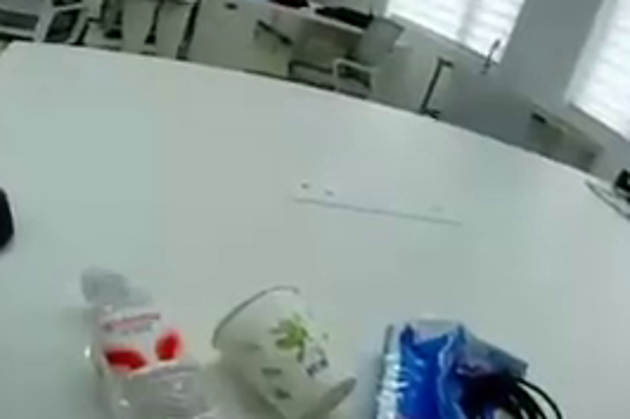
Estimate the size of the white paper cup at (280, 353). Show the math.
Physical span: about 8.9 cm
Edges: (244, 301), (321, 414)
Apparent span = sqrt((321 - 244)^2 + (414 - 301)^2) = 137 px
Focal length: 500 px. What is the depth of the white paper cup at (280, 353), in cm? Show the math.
Distance from the camera = focal length * physical span / apparent span = 500 * 8.9 / 137 = 32.5 cm
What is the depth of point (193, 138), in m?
0.691
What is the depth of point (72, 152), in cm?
55.7
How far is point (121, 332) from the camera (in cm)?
28.2
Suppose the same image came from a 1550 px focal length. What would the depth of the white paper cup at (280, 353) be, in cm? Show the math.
Distance from the camera = focal length * physical span / apparent span = 1550 * 8.9 / 137 = 100.7 cm
